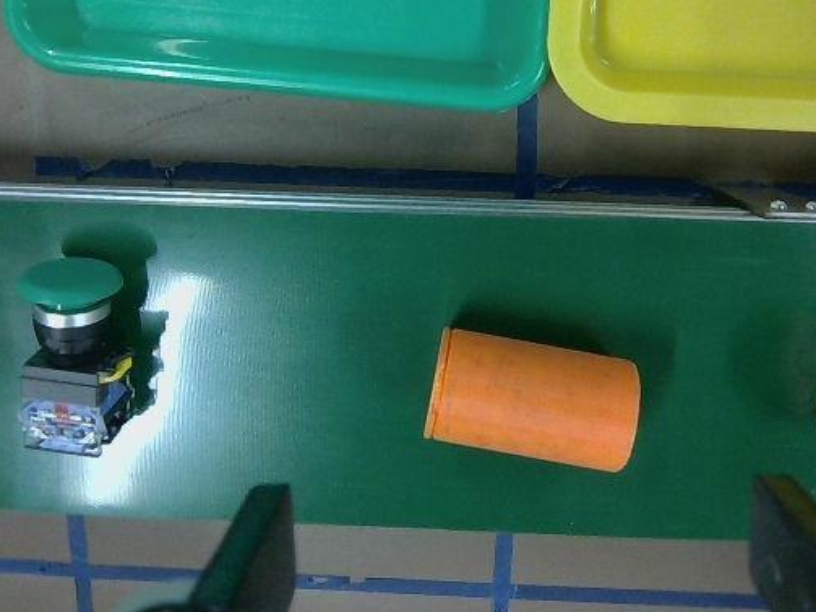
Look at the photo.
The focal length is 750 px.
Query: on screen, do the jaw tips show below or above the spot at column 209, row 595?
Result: Above
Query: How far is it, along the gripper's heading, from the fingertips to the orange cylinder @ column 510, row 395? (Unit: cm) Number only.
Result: 13.4
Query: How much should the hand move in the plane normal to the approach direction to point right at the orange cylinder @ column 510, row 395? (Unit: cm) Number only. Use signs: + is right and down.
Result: (0.7, 2.4)
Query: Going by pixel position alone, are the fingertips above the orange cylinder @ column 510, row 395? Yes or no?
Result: No
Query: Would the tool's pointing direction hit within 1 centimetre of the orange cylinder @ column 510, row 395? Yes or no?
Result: No
